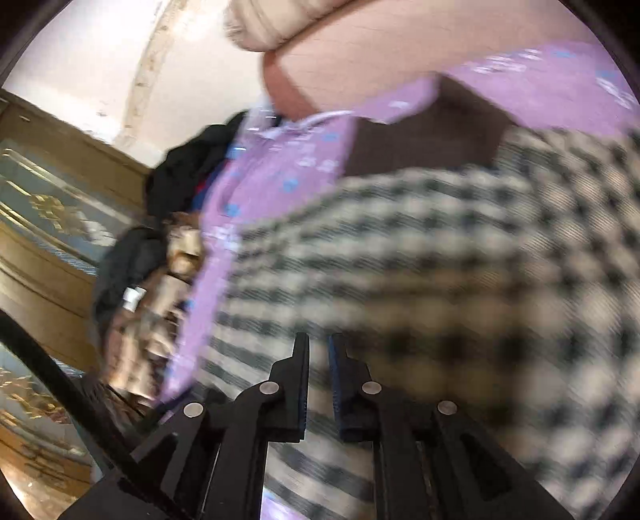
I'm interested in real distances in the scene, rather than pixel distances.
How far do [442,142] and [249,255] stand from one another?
0.778 feet

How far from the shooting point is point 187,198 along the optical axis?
1.993 feet

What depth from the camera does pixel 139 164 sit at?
2.937ft

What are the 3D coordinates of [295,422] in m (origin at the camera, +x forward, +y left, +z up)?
(0.068, 0.006, -0.047)

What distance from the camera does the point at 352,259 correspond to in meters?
0.169

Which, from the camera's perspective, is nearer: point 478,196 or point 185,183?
point 478,196

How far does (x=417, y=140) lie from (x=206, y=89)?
0.831 metres

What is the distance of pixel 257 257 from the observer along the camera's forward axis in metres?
0.266

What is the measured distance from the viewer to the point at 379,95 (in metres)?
0.311

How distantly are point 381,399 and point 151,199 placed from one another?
81.2 centimetres

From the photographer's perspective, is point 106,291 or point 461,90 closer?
point 461,90

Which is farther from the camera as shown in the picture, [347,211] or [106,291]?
[106,291]

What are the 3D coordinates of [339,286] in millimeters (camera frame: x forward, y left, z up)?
(166, -16, -7)

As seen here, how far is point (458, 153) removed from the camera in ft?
0.498

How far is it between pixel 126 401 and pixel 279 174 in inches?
21.98

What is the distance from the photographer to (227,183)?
1.557 feet

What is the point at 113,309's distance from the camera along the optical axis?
38.7 cm

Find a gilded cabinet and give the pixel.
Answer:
[44, 224]
